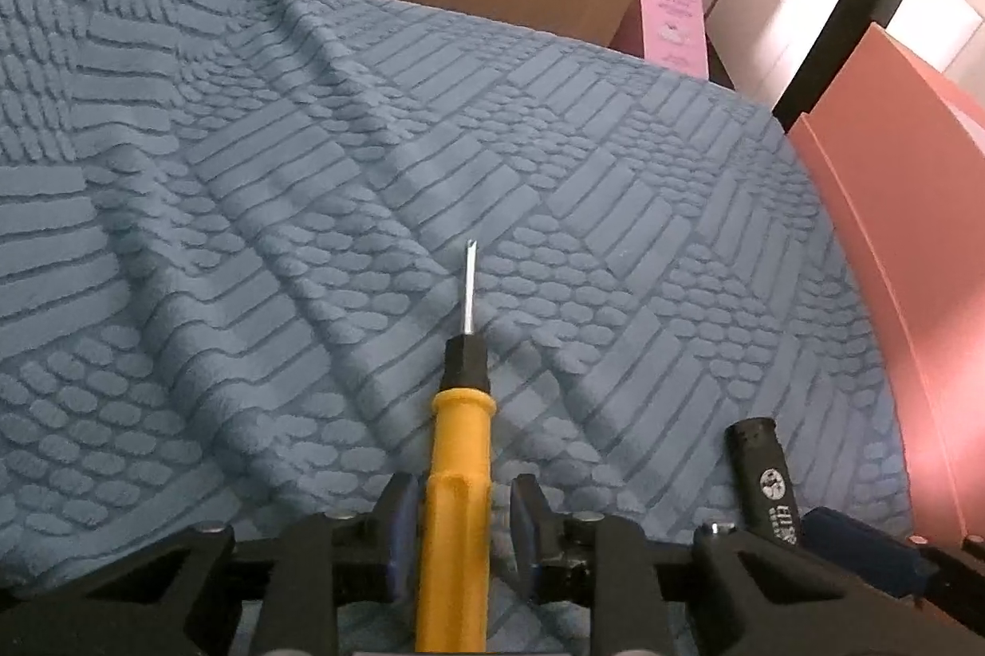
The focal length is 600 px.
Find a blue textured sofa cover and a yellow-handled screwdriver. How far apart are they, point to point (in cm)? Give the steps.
Blue textured sofa cover: at (146, 207), depth ≈ 19.2 cm
Yellow-handled screwdriver: at (452, 486), depth ≈ 15.5 cm
Difference across the image ≈ 14.4 cm
Depth difference = 19.2 − 15.5 = 3.7 cm
Straight-line distance = √(difference across the image² + depth difference²) = √(14.4² + 3.7²) = 14.9 cm
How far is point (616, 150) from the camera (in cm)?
29.5
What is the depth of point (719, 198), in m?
0.296
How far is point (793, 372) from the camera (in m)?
0.243
